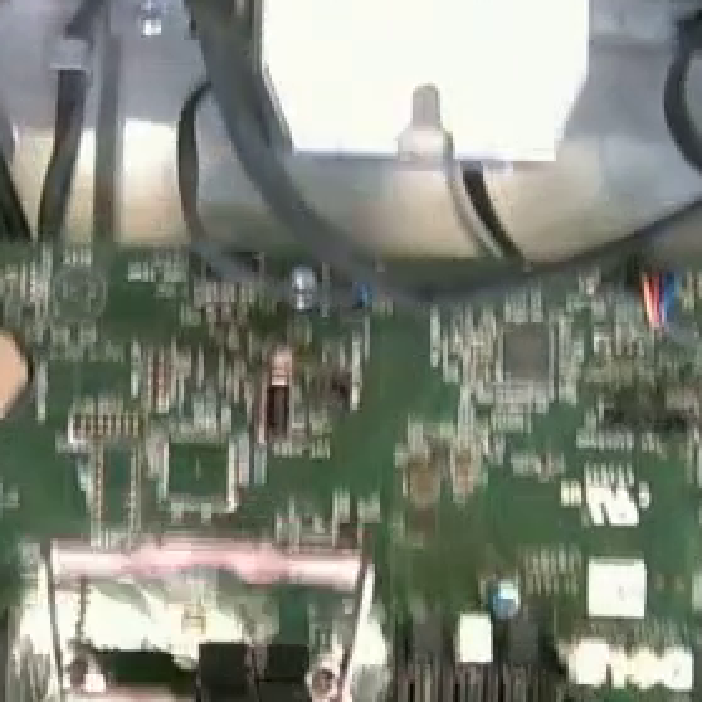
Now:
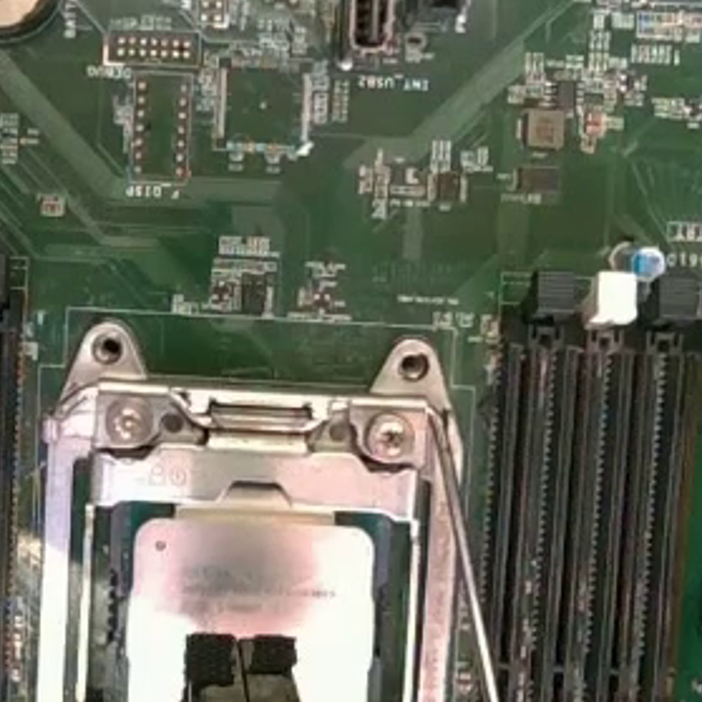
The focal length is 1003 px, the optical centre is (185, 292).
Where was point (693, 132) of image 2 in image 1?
[544, 484]
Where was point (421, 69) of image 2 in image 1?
[323, 440]
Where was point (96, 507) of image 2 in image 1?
out of view
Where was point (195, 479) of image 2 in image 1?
out of view
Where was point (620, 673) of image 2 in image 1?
out of view
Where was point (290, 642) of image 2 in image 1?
out of view
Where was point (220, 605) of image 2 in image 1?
out of view
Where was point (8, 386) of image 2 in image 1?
out of view
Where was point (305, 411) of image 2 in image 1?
out of view
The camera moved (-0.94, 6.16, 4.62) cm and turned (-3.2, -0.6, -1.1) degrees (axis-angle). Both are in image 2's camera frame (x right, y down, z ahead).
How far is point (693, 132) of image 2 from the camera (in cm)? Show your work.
Same point in image 1: (544, 484)
Lens distortion: small
With the camera's turn undone = (544, 484) rotated by (3.2, 0.6, 1.1) degrees = (549, 434)
Parallax in y = 434 - 132 = 302 px
Pixels from centre = 434 - 292 = 142 px
Depth = (focal length * move down - pixels from centre * move ahead) / parallax = (1003 * 6.16 - 142 * 4.62) / 302 = (6178.48 - 656.04) / 302 = 5522.44 / 302 = 18.3 cm
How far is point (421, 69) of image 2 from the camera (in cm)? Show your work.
Same point in image 1: (323, 440)
Lens distortion: small
With the camera's turn undone = (323, 440) rotated by (3.2, 0.6, 1.1) degrees = (330, 386)
Parallax in y = 386 - 69 = 317 px
Pixels from centre = 386 - 292 = 94 px
Depth = (focal length * move down - pixels from centre * move ahead) / parallax = (1003 * 6.16 - 94 * 4.62) / 317 = (6178.48 - 434.28) / 317 = 5744.2 / 317 = 18.1 cm
